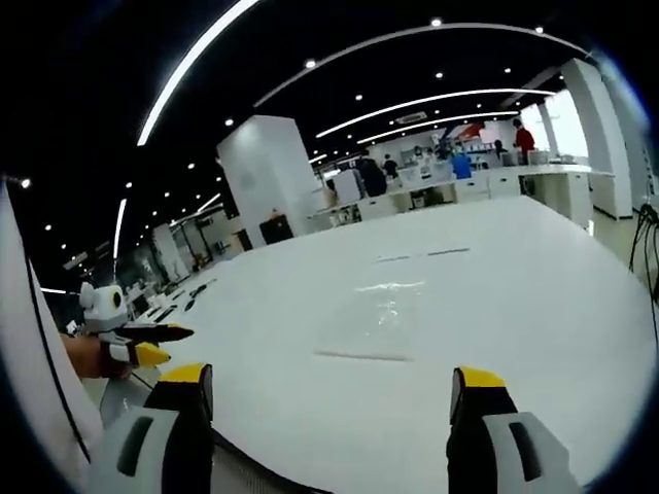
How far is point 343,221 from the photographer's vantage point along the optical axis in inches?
127.26

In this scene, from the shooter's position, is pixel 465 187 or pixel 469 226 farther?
pixel 465 187

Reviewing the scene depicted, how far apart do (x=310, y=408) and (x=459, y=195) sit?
2524 mm

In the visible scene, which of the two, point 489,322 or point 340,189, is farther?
point 340,189

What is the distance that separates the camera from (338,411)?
0.746ft

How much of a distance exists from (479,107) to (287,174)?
19.113ft

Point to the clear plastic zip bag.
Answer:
[386,321]

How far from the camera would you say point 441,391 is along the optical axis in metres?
0.199

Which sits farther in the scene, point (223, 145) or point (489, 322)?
point (223, 145)

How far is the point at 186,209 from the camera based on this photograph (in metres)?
5.178

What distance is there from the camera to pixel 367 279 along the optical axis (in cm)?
54.5

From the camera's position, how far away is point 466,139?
4325 millimetres

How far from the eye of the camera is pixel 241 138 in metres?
2.748

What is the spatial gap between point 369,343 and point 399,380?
0.314ft

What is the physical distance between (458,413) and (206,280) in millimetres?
1482

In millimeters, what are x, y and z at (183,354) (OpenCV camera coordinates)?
(-405, 248, 463)

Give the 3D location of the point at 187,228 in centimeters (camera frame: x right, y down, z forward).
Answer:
(-405.1, -101.8, 516.2)

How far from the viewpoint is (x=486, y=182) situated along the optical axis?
1.819 m
